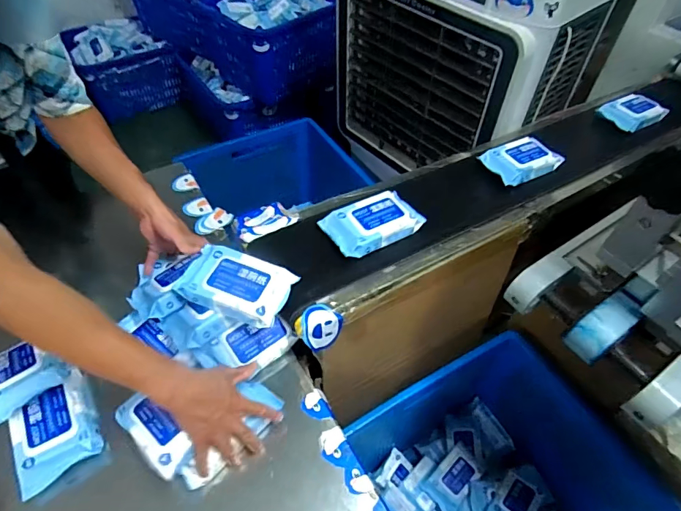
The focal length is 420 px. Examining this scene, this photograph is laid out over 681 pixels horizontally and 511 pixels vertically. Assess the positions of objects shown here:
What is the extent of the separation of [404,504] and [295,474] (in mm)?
619

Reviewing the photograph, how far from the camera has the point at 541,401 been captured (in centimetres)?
110.8

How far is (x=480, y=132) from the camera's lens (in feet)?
3.67

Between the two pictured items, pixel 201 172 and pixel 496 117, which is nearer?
pixel 496 117

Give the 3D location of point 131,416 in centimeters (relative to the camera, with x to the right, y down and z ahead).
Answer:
(-30.8, 23.8, 63.3)

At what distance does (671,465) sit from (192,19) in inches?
93.46

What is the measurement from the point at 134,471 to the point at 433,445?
2.992 ft

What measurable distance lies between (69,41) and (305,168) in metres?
1.47

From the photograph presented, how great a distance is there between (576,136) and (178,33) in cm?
189.8

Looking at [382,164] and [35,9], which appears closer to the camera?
[382,164]

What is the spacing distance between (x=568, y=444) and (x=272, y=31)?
68.80 inches

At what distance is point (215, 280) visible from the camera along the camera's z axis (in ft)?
2.29

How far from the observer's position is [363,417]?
0.94 metres

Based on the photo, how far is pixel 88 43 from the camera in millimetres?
2137

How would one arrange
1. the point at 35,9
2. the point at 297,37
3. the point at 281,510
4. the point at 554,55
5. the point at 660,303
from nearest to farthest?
the point at 660,303 → the point at 281,510 → the point at 554,55 → the point at 297,37 → the point at 35,9

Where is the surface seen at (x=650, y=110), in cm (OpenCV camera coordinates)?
(81.0, -37.7, 106.9)

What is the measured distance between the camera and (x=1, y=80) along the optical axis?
0.67m

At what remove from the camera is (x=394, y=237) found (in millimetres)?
789

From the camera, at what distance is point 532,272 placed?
651mm

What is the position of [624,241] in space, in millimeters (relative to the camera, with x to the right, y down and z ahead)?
(386, -18, 558)

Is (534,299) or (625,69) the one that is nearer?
(534,299)

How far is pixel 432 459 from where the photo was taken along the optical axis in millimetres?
1235

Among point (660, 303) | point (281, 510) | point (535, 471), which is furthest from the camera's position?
point (535, 471)
